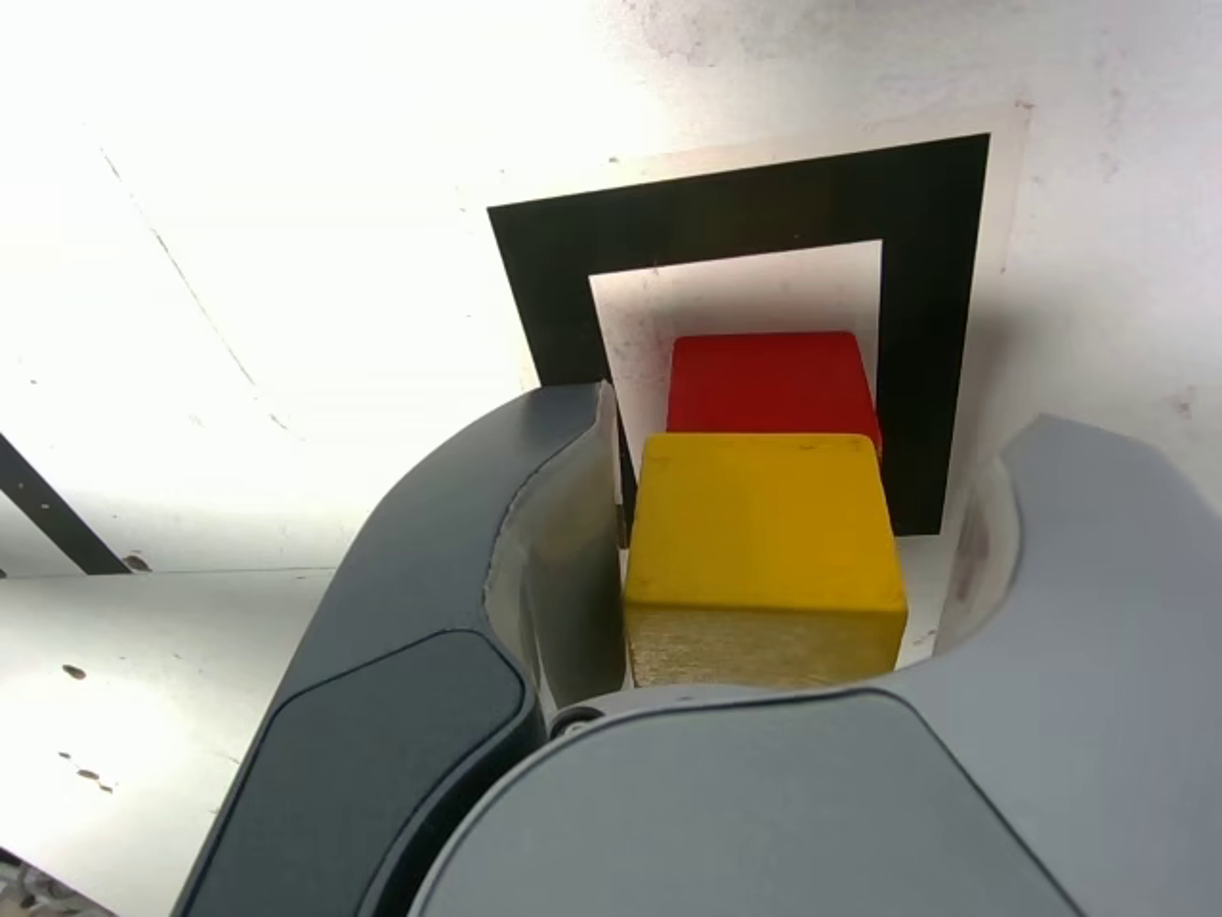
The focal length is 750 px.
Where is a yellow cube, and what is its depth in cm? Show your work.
Position in the image: (766, 581)
Edges: (629, 560), (896, 560)
Size in the image = 896 - 629 = 267 px
Real size ~ 4.0 cm
Depth = focal length * real size / size in the image = 750 * 4.0 / 267 = 11.2 cm
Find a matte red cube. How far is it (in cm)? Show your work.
Position in the image: (736, 383)
Edges: (670, 373), (870, 393)
Size in the image = sqrt((870 - 670)**2 + (393 - 373)**2) = 201 px
Real size ~ 4.1 cm
Depth = focal length * real size / size in the image = 750 * 4.1 / 201 = 15.3 cm
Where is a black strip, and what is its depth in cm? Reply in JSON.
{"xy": [35, 497], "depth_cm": 24.0}
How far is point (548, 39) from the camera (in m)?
0.133
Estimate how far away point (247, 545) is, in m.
0.243
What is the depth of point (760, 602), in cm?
10.9
